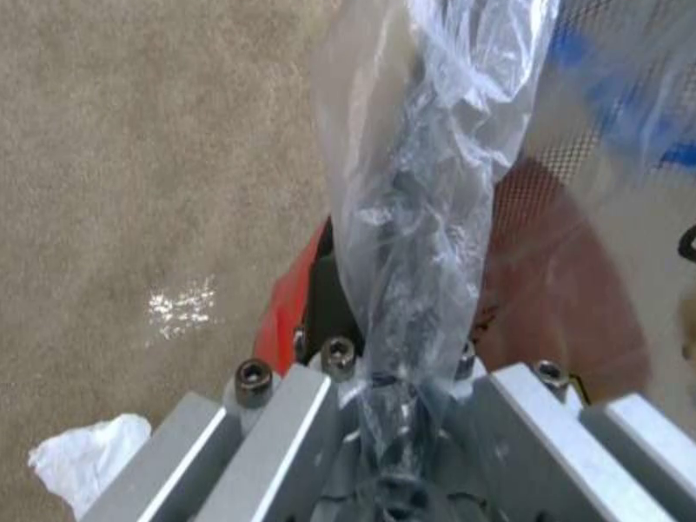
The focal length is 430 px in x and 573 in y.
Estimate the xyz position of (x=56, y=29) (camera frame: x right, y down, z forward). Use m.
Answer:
(-0.342, -0.204, 0.477)

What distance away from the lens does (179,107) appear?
0.513 m

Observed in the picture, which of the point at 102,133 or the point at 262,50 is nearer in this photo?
the point at 102,133

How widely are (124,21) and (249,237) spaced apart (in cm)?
26.1

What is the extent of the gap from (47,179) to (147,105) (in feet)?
0.412

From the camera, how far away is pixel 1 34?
17.88 inches

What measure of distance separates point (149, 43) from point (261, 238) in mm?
236

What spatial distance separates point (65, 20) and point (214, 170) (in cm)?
21.9

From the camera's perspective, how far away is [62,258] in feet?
1.370

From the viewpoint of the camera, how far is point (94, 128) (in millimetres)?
465

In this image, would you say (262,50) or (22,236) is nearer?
(22,236)

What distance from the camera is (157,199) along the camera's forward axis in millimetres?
471

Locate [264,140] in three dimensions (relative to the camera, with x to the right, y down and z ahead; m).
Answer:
(-0.110, -0.118, 0.547)

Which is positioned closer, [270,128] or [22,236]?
[22,236]

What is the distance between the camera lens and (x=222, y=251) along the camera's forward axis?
0.484 metres

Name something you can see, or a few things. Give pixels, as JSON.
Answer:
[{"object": "liner", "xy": [426, 155]}]

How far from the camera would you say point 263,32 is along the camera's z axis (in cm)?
59.4

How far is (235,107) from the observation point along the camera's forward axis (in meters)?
0.544
